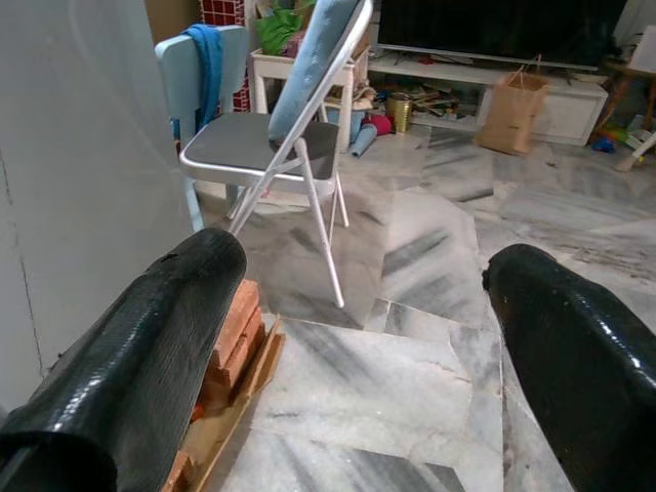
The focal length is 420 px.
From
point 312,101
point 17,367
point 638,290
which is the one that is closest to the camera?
point 17,367

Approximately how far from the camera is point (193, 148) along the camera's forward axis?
1050 millimetres

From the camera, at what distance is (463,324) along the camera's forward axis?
116.4cm

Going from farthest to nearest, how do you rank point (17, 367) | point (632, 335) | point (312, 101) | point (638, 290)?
point (638, 290) → point (312, 101) → point (17, 367) → point (632, 335)

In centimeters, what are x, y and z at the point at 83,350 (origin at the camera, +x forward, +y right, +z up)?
(5.8, -3.4, -1.5)

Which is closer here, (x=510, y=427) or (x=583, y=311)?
(x=583, y=311)

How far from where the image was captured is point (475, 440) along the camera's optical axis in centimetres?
90.5

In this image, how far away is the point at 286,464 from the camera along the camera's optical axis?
855 millimetres

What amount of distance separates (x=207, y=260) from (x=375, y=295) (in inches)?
46.57

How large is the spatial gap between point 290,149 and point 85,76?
1.534ft

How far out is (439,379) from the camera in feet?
3.35

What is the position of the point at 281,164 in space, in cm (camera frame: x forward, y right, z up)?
(93.0, -10.4, 16.9)

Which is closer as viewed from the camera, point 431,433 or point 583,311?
point 583,311

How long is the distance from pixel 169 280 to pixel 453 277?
4.347ft

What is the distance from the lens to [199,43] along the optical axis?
1.05 metres

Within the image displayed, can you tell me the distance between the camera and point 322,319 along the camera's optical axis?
1.16 m

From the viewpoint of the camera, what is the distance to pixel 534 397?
8.2cm

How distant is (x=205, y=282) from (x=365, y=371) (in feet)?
3.32

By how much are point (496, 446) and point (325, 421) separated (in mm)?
374

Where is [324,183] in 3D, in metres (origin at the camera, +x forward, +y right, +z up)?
(0.985, -0.009, 0.133)

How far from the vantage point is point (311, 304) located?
120.6 centimetres

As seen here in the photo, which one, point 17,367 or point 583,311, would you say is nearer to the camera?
point 583,311

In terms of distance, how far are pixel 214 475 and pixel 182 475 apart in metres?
0.08
